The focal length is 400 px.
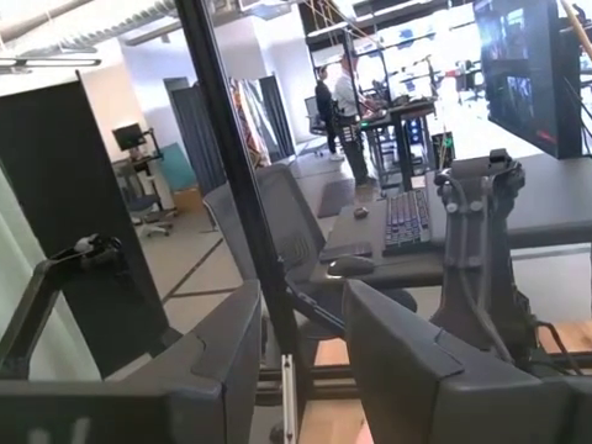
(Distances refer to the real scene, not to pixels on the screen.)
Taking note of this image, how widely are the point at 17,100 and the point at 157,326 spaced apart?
1623mm

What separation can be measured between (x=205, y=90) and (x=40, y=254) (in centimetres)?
210.9

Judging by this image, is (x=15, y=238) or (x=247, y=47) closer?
(x=15, y=238)

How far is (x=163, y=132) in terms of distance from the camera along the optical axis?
535.9cm

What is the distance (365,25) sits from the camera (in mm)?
5111

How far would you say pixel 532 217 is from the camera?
87.0 centimetres

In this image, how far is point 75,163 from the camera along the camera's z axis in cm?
224.7

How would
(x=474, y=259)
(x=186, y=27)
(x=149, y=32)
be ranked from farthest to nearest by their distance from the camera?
(x=149, y=32) > (x=186, y=27) > (x=474, y=259)

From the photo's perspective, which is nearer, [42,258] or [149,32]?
[42,258]

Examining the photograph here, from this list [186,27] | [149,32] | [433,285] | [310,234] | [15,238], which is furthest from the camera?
[149,32]

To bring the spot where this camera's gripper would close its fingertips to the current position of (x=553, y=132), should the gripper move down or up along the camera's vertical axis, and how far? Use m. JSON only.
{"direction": "up", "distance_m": 0.198}

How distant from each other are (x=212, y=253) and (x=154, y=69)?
2.616m

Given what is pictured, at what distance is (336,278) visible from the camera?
3.536 ft

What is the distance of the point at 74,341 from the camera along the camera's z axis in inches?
90.99

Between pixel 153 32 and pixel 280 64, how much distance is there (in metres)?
1.661

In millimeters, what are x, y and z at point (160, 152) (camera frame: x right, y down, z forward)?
(-1834, -945, 5325)

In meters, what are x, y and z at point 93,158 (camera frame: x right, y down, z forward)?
(-1.206, -0.378, 2.302)

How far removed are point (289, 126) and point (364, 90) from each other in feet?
3.663

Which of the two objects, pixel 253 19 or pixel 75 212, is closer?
pixel 75 212

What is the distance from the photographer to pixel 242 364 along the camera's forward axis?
2.71 inches

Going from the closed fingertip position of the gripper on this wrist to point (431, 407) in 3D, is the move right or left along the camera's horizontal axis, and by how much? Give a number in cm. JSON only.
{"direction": "right", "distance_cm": 1.7}

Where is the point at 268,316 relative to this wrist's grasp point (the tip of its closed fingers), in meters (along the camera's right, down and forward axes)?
(-0.054, 0.148, 0.598)

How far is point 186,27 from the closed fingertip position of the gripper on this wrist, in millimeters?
535

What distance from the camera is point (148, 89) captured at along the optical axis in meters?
5.164

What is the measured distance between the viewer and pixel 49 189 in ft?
7.152

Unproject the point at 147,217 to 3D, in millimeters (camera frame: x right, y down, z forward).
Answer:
(-2104, -62, 5539)

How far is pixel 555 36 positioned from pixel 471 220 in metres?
0.578
